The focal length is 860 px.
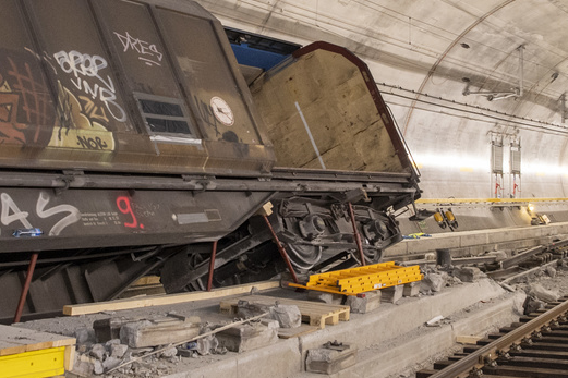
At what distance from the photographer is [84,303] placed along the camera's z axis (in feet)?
26.0

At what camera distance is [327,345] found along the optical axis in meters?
7.37

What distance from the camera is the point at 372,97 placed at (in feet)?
37.7

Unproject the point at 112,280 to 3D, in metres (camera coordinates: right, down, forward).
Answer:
(-1.64, 0.87, 8.37)

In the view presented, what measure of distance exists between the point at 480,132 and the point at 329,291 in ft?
65.7

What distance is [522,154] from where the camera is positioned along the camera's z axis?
31637 mm

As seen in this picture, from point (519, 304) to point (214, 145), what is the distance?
5935 mm

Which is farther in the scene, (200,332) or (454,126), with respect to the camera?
(454,126)

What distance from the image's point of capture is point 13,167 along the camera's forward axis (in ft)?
21.7

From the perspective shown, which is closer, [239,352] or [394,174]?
[239,352]

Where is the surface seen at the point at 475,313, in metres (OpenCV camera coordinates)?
(2.35, 1.51, 10.63)

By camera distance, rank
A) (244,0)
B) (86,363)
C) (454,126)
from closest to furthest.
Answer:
(86,363), (244,0), (454,126)

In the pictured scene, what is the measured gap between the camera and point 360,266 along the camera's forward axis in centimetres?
1038

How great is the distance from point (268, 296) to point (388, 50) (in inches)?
497

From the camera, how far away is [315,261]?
10097 millimetres

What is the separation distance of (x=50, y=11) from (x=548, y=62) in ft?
73.6

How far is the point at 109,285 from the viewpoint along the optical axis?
8.34 meters

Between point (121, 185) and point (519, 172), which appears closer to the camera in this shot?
point (121, 185)

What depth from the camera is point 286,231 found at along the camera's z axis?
971 cm

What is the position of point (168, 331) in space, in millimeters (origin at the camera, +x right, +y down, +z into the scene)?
(-824, 1013, 6250)

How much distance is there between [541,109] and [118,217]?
26161 millimetres

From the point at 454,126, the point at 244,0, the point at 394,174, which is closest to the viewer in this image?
the point at 394,174

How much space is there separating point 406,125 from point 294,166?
11.1m
